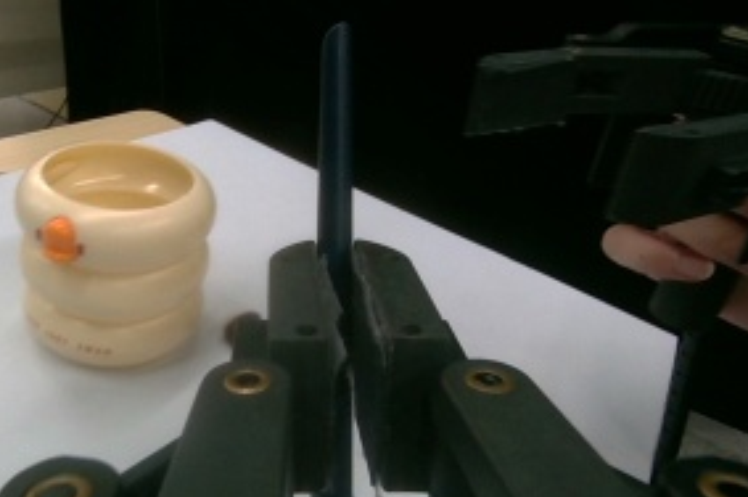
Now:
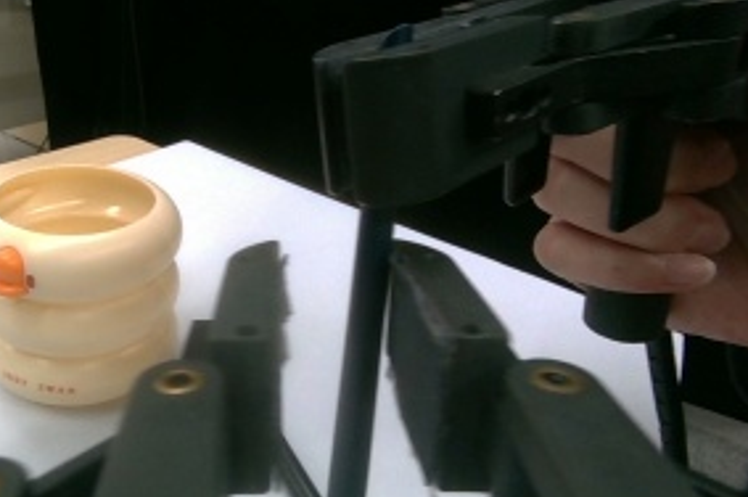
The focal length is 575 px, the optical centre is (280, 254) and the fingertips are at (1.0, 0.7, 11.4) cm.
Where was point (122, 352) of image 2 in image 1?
[155, 320]
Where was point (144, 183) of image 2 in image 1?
[181, 164]
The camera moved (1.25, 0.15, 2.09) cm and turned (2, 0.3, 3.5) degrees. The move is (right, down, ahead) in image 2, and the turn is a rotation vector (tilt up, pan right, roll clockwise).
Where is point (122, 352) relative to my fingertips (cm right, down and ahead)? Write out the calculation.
Match in image 1: (155, 320)
Lens distortion: small
Without the rotation = (155, 320) rotated by (-2, -0.3, -3.5) degrees = (156, 348)
Shift in x = 156 − 122 = 34 px
Pixels from centre = 156 − 280 = -124 px
Depth = (focal length × move right − pixels from centre × move ahead) / shift = (575 × 1.25 − (-124) × 2.09) / 34 = (718.75 − (-259.16)) / 34 = 977.91 / 34 = 28.8 cm
Right of the camera = (x − centre x) × depth / focal length = (122 − 280) × 28.8 / 575 = -7.9 cm
Down from the camera = (y − centre y) × depth / focal length = (352 − 254) × 28.8 / 575 = 4.9 cm
From the fingertips = (right, down, depth) − fingertips = (-7.9, 4.9, 28.8) − (1.0, 0.7, 11.4) = (-8.9, 4.2, 17.4) cm
Between the fingers? no
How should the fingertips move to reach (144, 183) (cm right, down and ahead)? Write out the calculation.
Match in image 1: (181, 164)
Lens distortion: small
Without the rotation = (181, 164) rotated by (-2, -0.3, -3.5) degrees = (174, 191)
Shift in x = 174 − 144 = 30 px
Pixels from centre = 174 − 280 = -106 px
Depth = (focal length × move right − pixels from centre × move ahead) / shift = (575 × 1.25 − (-106) × 2.09) / 30 = (718.75 − (-221.54)) / 30 = 940.29 / 30 = 31.3 cm
Right of the camera = (x − centre x) × depth / focal length = (144 − 280) × 31.3 / 575 = -7.4 cm
Down from the camera = (y − centre y) × depth / focal length = (183 − 254) × 31.3 / 575 = -3.9 cm
From the fingertips = (right, down, depth) − fingertips = (-7.4, -3.9, 31.3) − (1.0, 0.7, 11.4) = (-8.4, -4.6, 19.9) cm
Between the fingers? no
